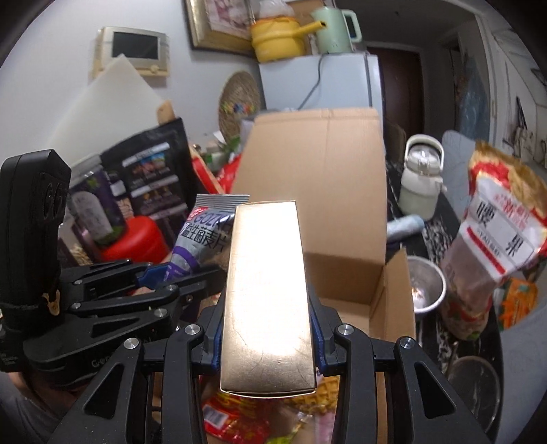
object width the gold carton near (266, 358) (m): 0.035
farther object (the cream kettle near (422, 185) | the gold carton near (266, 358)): cream kettle
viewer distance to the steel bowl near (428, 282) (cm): 23.8
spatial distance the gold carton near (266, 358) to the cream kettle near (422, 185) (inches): 17.6
